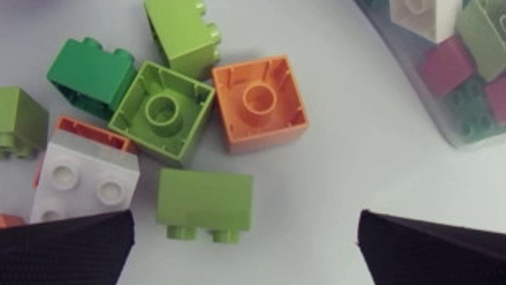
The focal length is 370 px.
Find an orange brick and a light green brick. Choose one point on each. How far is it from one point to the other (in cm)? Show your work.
Orange brick: at (264, 101), depth: about 14.8 cm
Light green brick: at (204, 203), depth: about 11.9 cm
Gap across the image: about 4.1 cm
Depth gap = 14.8 - 11.9 = 2.9 cm
Distance = sqrt(gap across the image^2 + depth gap^2) = sqrt(4.1^2 + 2.9^2) = 5.0 cm
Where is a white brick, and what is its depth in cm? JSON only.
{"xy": [86, 183], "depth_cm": 10.7}
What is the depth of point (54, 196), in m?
0.10
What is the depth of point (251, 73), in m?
0.15
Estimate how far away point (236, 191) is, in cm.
12.1
